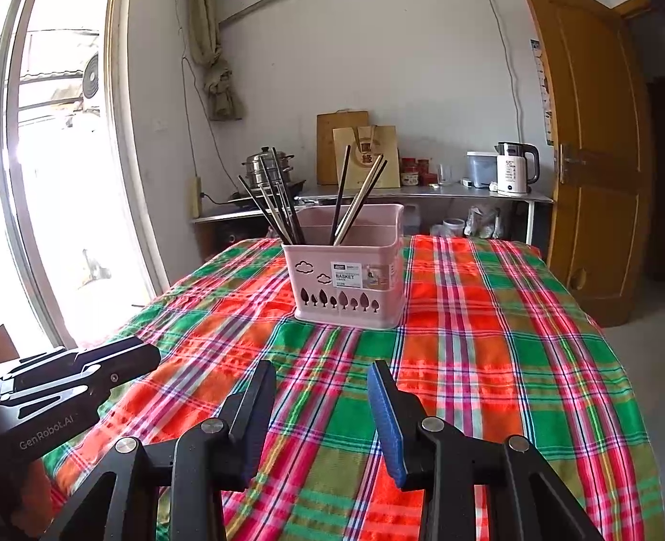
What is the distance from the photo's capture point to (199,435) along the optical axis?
0.218 feet

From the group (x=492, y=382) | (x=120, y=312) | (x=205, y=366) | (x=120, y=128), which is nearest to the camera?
(x=492, y=382)

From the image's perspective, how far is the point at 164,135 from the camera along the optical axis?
1266 millimetres

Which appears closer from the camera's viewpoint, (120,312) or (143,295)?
(143,295)

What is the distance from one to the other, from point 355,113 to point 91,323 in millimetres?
2610

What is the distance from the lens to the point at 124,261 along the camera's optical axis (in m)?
1.441

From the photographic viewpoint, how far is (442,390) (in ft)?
0.847

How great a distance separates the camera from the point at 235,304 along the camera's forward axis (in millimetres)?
467

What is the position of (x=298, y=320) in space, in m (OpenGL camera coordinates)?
(-0.047, -0.070, -0.408)

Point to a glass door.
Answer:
(48, 165)

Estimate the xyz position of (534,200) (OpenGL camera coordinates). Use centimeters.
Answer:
(88.3, 32.2, -104.3)

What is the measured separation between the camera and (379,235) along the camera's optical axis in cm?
37.1

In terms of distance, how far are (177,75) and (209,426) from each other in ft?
6.088

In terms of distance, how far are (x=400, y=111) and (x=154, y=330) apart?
1.627 m

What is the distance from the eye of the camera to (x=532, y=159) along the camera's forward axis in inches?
40.14

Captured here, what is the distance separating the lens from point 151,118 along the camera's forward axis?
116.4 centimetres

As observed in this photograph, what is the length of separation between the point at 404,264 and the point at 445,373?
0.976 ft

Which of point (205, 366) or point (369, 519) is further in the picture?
point (205, 366)
